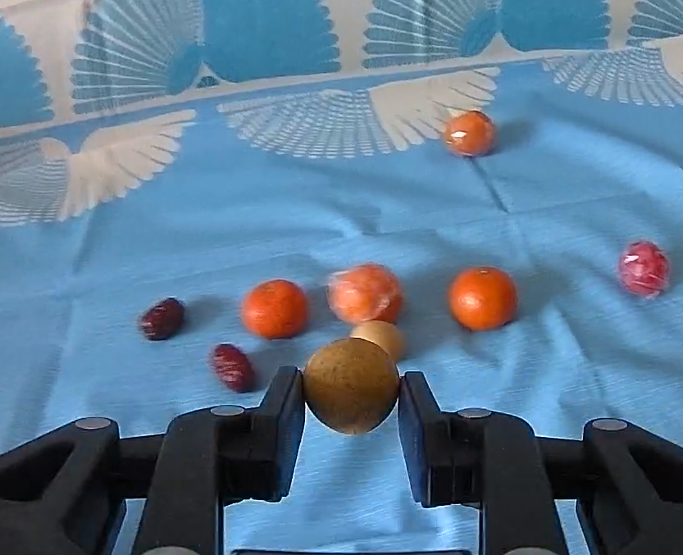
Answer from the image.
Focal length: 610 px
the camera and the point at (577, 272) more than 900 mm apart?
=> No
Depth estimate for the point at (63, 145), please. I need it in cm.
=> 58.3 cm
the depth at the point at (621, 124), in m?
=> 0.474 m
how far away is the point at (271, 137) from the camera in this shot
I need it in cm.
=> 54.1 cm
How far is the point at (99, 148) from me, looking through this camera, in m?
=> 0.568 m
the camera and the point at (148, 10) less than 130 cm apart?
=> Yes
